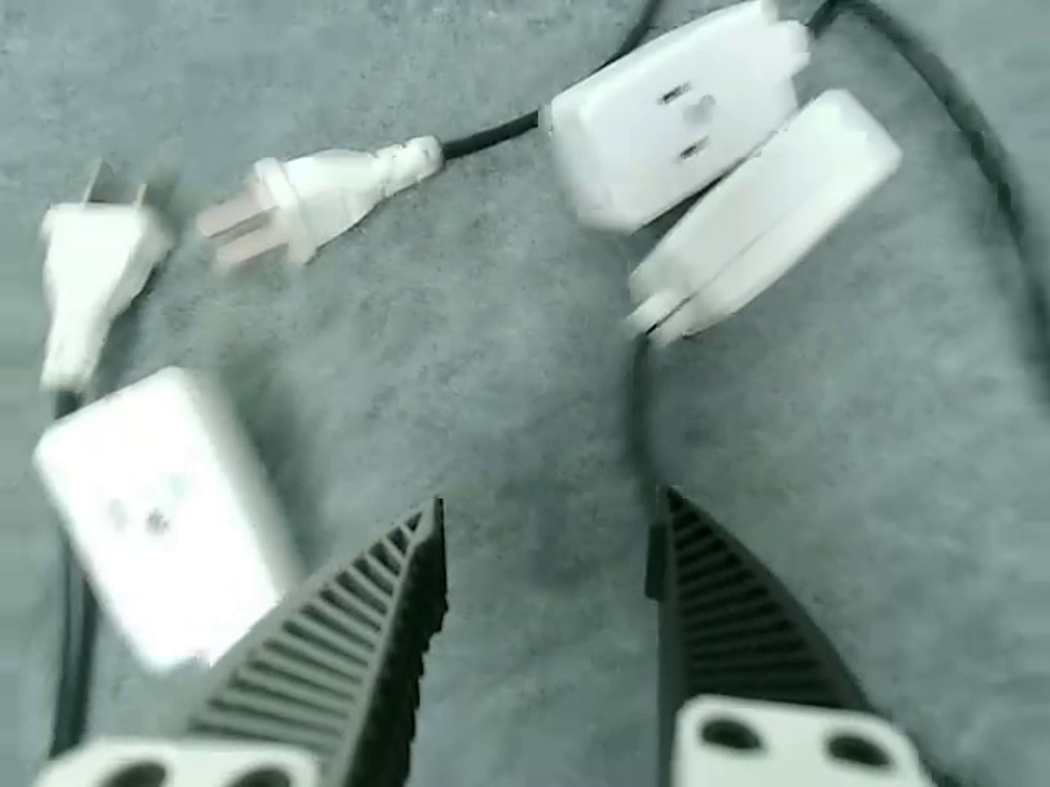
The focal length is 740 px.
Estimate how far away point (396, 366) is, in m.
0.167
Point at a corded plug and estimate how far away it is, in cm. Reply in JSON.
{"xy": [320, 194], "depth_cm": 15.8}
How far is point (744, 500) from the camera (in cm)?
15.8
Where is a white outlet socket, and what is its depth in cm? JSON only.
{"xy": [155, 509], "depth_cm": 13.7}
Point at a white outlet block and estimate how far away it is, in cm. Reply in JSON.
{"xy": [673, 109], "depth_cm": 15.2}
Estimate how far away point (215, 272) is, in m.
0.174
